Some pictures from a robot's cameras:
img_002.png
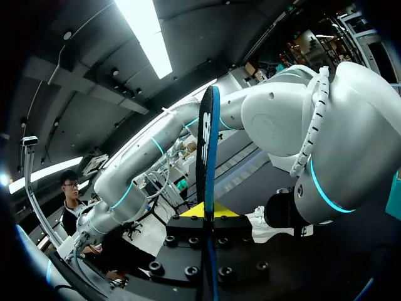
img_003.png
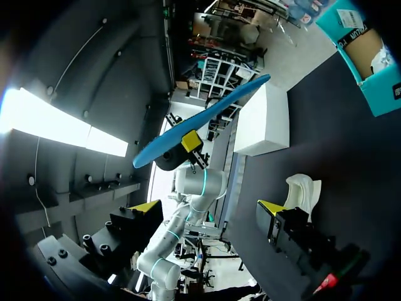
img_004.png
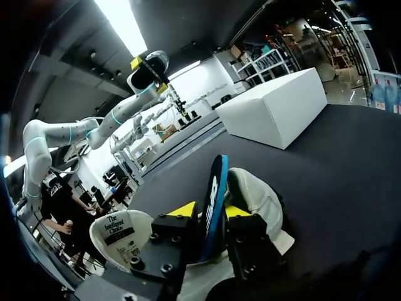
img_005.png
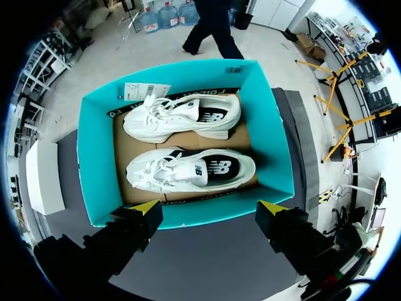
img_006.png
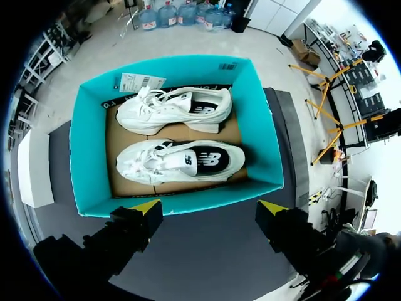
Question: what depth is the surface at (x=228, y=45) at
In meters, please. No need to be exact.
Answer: 1.3 m.

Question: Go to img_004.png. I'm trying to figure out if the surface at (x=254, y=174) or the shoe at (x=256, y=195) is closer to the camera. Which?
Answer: The shoe at (x=256, y=195).

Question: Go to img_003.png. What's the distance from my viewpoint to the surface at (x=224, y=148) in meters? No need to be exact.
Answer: 1.7 m.

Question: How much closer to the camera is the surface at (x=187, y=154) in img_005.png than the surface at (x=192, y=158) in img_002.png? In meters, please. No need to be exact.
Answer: 4.1 m.

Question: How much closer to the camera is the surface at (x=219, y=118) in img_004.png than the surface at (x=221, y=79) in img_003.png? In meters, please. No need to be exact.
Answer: 2.7 m.

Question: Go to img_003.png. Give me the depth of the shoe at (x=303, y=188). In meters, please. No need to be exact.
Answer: 0.3 m.

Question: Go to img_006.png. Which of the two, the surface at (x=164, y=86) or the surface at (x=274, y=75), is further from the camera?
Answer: The surface at (x=274, y=75).

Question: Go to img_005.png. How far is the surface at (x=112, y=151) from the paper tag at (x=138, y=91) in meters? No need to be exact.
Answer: 0.2 m.

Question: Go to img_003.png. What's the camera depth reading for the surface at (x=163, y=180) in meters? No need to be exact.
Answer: 4.7 m.

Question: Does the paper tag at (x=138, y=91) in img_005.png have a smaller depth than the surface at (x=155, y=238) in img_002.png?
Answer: Yep.

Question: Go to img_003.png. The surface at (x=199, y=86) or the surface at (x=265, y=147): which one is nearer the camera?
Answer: The surface at (x=265, y=147).

